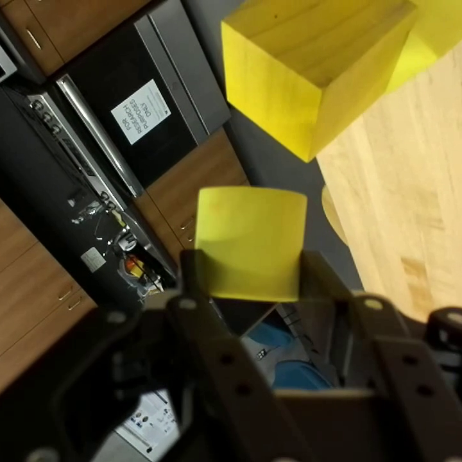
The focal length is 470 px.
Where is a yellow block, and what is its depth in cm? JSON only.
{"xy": [249, 235], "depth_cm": 15.5}
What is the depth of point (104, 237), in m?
3.008
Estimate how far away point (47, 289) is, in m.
2.964
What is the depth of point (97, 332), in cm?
11.1
